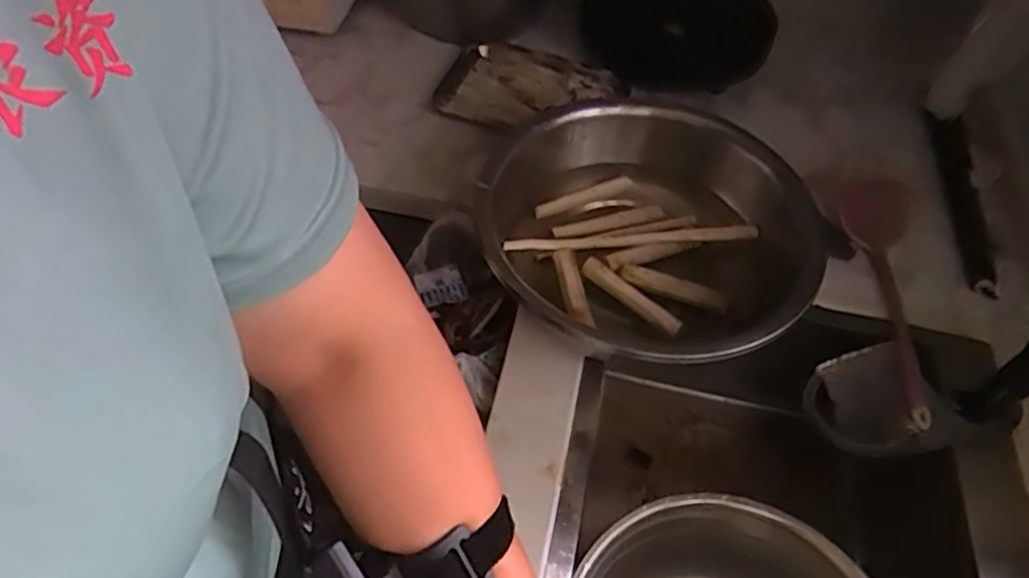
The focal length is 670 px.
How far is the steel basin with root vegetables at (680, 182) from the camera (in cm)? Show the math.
Opposite edges: (479, 236), (847, 238)
Actual size ≈ 39.1 cm
Size in the image = √((847 − 479)² + (238 − 236)²) = 368 px
Depth = focal length × actual size ÷ size in the image = 670 × 39.1 ÷ 368 = 71.2 cm
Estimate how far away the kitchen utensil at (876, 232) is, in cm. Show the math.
Opposite edges: (842, 180), (930, 427)
Actual size ≈ 29.7 cm
Size in the image = √((930 − 842)² + (427 − 180)²) = 262 px
Depth = focal length × actual size ÷ size in the image = 670 × 29.7 ÷ 262 = 76.0 cm
